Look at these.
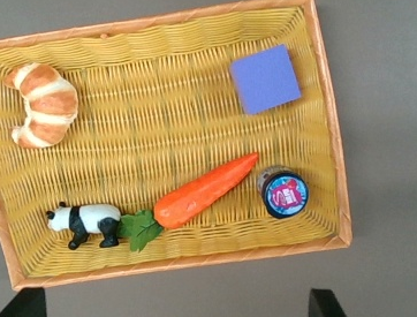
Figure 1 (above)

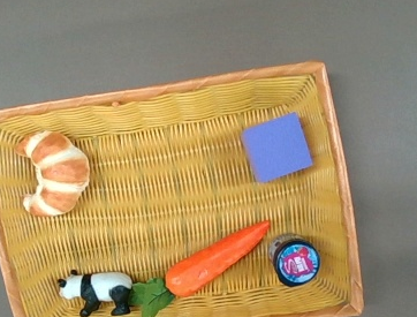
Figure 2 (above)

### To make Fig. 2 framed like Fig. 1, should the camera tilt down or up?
Down

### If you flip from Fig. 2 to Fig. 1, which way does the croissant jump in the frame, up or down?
Up

